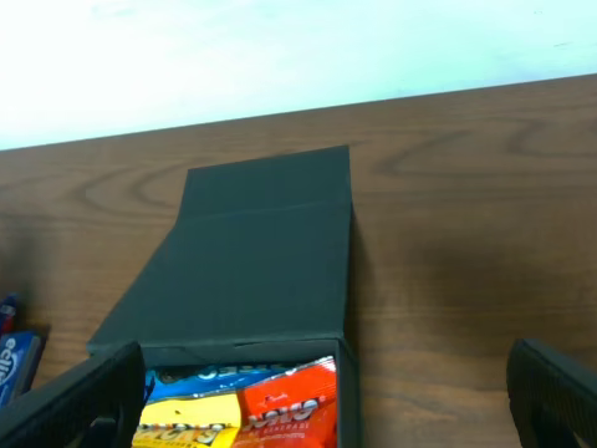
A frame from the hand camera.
For alignment with the blue Eclipse gum pack @ (16,356), would you move the gripper left or right?
left
Advance the TCP 10 cm along its approach direction: would it remain short of the blue Eclipse gum pack @ (16,356)?
yes
